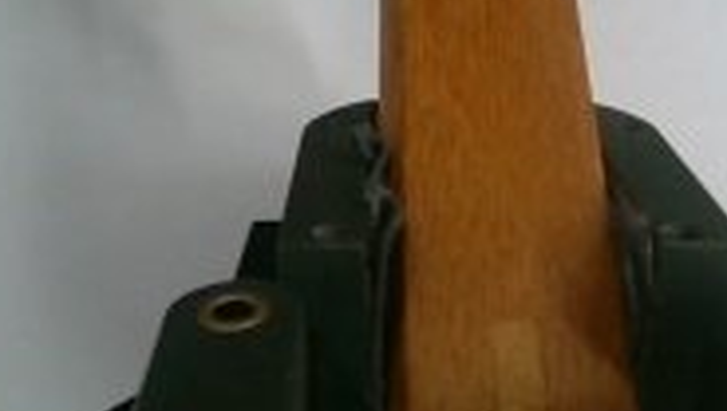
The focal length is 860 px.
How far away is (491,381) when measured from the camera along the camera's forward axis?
0.08 meters

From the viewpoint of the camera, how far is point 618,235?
84 mm

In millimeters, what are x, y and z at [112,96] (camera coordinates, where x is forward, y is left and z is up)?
(254, 73, 32)

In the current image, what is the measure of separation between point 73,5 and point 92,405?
11.7 cm

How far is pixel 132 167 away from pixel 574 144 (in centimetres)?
18.2

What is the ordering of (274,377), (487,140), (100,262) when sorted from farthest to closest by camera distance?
(100,262) → (487,140) → (274,377)

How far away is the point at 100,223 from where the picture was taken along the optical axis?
0.24m

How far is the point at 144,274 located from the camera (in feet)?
0.79

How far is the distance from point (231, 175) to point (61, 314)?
6.1 centimetres

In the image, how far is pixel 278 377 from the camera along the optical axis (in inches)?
2.64

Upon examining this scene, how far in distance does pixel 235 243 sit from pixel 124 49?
68mm

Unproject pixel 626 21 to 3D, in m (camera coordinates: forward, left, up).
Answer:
(0.336, -0.106, 0.074)

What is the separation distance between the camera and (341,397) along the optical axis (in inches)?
3.20

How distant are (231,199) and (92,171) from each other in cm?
3.9

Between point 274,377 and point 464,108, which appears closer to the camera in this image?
point 274,377

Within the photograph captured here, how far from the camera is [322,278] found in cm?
7.8

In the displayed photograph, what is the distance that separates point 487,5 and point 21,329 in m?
0.17

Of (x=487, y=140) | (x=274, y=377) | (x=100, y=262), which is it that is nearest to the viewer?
(x=274, y=377)

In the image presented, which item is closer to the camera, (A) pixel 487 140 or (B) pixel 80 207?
(A) pixel 487 140

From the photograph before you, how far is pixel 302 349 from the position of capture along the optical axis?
0.07 metres

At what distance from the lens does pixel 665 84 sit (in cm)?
33.0

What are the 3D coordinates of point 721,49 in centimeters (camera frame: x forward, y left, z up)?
(34.9, -15.0, 6.5)
